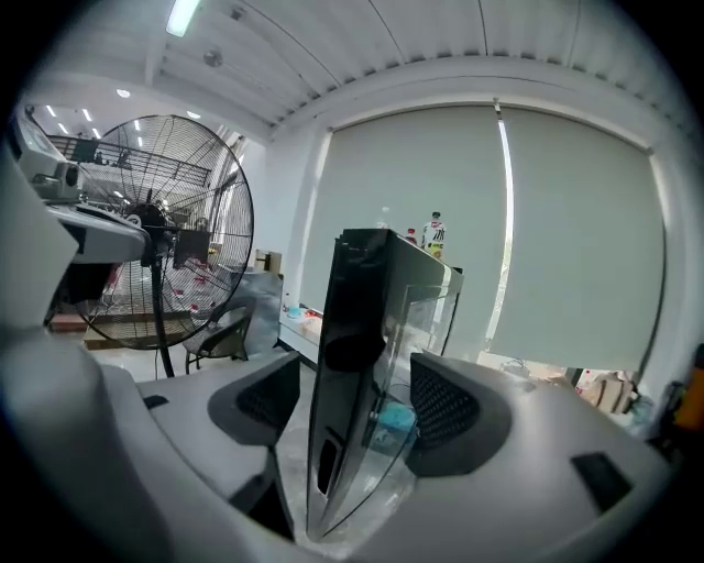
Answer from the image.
From the camera, how far is the spot at (300,416)?
A: 301.2 centimeters
B: 84.8 centimeters
C: 159.8 centimeters
B: 84.8 centimeters

From the camera, how far is the spot at (349,375)?
A: 9.4 centimeters
B: 14.5 centimeters
C: 22.6 centimeters
A: 9.4 centimeters

From the camera, how far is the spot at (436,143)?
A: 63.7 centimeters
B: 106.6 centimeters
C: 38.1 centimeters
D: 22.8 centimeters
B: 106.6 centimeters

From the camera, how far is the spot at (237,322)?
A: 81.9 centimeters
B: 39.5 centimeters
C: 169.7 centimeters
A: 81.9 centimeters

